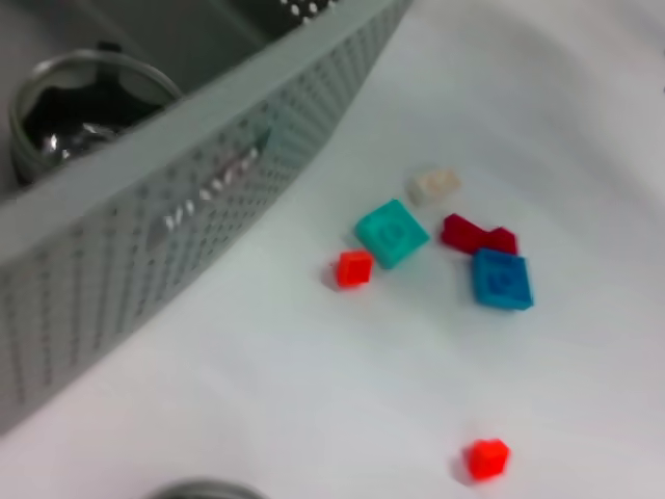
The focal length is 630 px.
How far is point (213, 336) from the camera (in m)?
0.298
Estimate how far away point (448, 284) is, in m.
0.366
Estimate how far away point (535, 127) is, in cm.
46.8
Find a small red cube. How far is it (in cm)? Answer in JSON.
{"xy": [354, 267], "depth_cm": 33.3}
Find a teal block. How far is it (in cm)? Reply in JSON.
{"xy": [391, 234], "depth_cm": 35.5}
